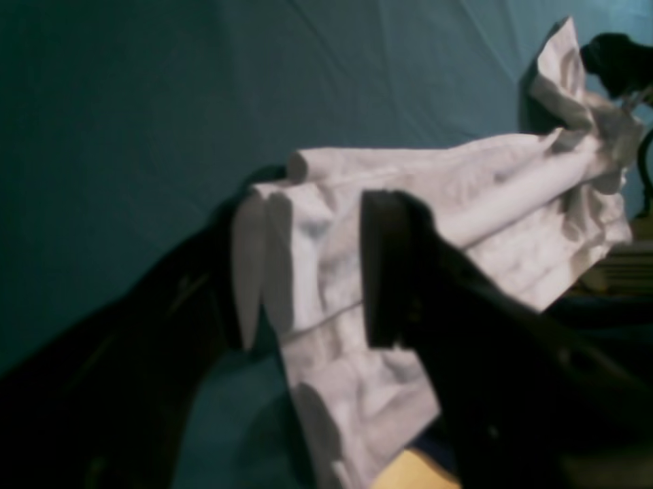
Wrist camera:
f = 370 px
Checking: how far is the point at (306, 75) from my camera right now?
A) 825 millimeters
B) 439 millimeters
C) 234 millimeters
C
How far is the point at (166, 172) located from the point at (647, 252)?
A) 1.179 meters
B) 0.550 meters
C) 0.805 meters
A
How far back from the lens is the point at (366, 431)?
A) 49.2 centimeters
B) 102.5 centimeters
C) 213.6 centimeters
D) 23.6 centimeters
D
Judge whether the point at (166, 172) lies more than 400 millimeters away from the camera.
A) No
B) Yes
A
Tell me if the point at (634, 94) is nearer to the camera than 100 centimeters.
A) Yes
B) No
A
